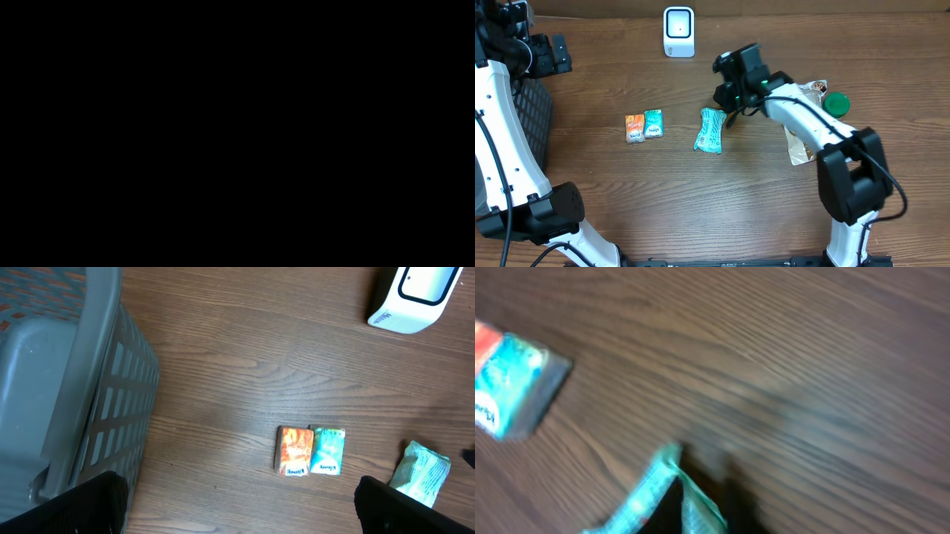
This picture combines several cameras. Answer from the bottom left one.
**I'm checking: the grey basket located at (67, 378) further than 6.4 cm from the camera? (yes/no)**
yes

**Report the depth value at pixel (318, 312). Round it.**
~41 cm

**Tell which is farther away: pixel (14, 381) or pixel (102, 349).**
pixel (14, 381)

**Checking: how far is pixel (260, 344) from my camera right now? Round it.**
~41 cm

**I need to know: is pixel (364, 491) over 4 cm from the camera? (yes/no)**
yes

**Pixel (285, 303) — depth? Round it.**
~41 cm

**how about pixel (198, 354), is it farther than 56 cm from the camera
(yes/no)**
no

